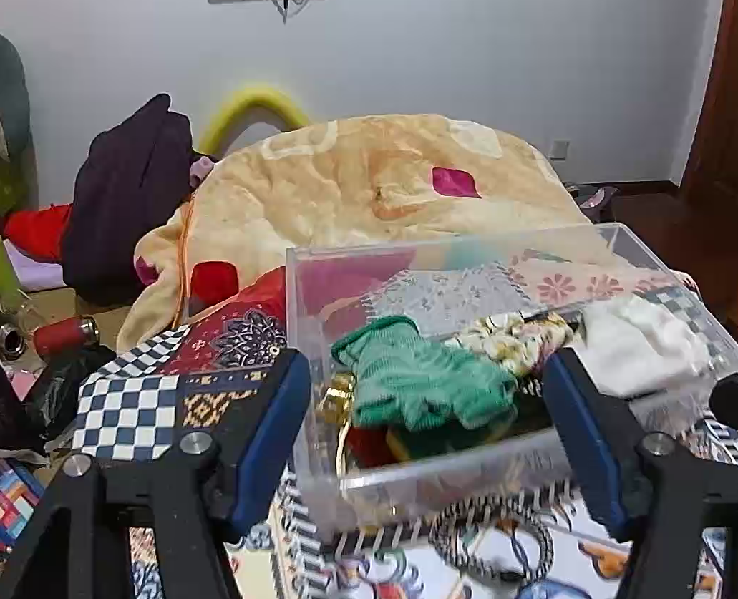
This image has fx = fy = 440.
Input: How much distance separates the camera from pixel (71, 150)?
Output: 1304 mm
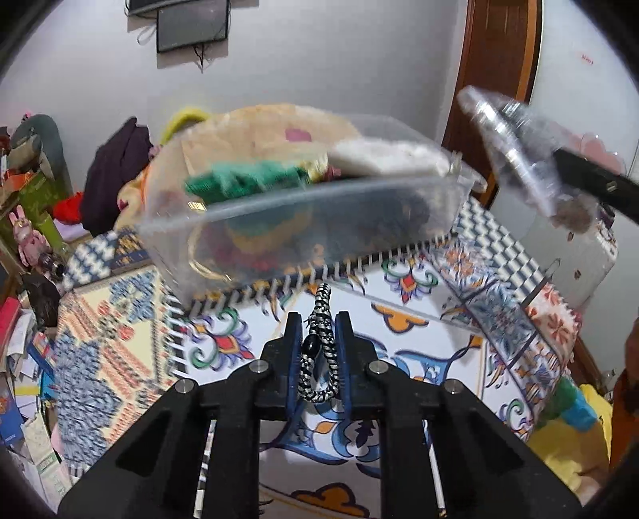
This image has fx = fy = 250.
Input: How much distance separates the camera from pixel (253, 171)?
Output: 147 mm
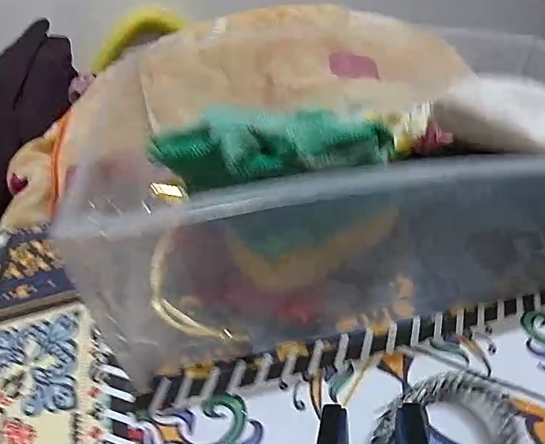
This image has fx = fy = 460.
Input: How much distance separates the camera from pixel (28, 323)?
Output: 194 mm
